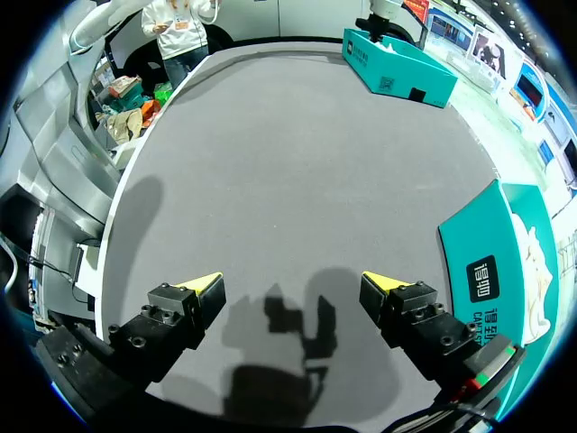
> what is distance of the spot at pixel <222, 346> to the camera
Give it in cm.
18.2 cm
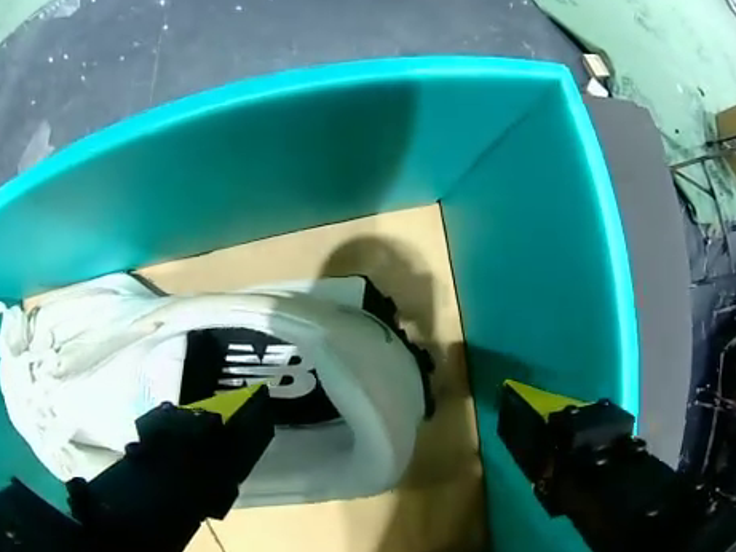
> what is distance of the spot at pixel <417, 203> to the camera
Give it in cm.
19.2 cm
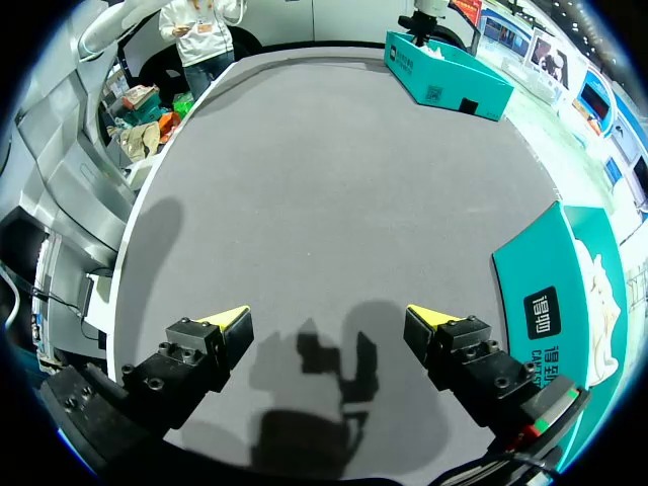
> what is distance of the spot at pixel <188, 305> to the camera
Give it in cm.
22.7 cm
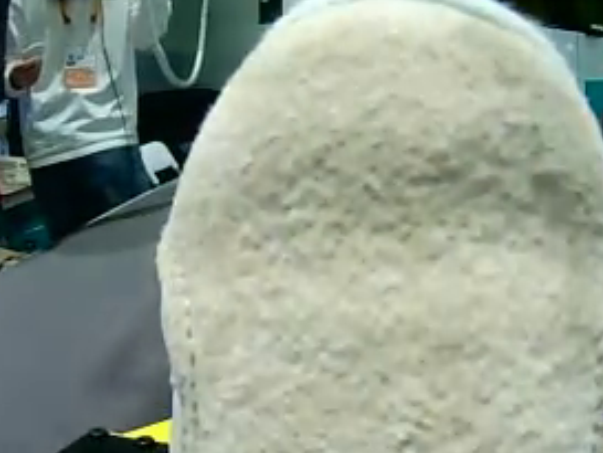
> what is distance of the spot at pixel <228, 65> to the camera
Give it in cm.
245.7 cm
